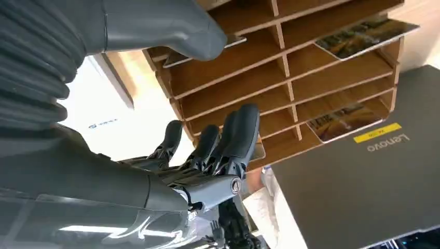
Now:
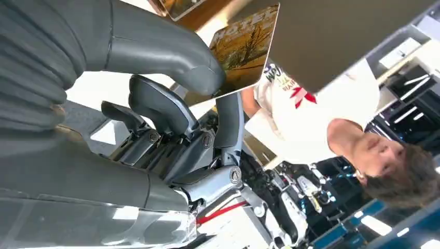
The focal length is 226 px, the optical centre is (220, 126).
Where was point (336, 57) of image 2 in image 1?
[344, 230]
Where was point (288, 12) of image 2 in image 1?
[311, 152]
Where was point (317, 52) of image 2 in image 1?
[327, 213]
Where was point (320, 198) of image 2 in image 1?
out of view
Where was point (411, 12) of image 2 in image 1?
[429, 218]
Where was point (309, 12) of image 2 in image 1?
[330, 163]
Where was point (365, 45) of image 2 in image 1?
[375, 231]
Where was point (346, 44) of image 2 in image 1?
[357, 219]
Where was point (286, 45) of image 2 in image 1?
[299, 189]
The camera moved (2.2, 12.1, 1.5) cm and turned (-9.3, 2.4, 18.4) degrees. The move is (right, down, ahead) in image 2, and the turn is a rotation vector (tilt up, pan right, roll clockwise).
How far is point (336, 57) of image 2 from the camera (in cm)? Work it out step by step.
Same point in image 1: (344, 230)
Lens distortion: small
With the camera's turn undone = (344, 230) rotated by (9.3, -2.4, -18.4) degrees = (346, 148)
Disparity in y = 148 − 57 = 91 px
Pixels from centre = 148 − 126 = 22 px
Depth = (focal length × move down − pixels from centre × move ahead) ÷ disparity = (226 × 12.1 − 22 × 1.5) ÷ 91 = (2734.6 − 33) ÷ 91 = 2701.6 ÷ 91 = 29.7 cm
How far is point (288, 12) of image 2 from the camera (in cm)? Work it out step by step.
Same point in image 1: (311, 152)
Lens distortion: small
With the camera's turn undone = (311, 152) rotated by (9.3, -2.4, -18.4) degrees = (298, 87)
Disparity in y = 87 − 12 = 75 px
Pixels from centre = 87 − 126 = -39 px
Depth = (focal length × move down − pixels from centre × move ahead) ÷ disparity = (226 × 12.1 − (-39) × 1.5) ÷ 75 = (2734.6 − (-58.5)) ÷ 75 = 2793.1 ÷ 75 = 37.2 cm
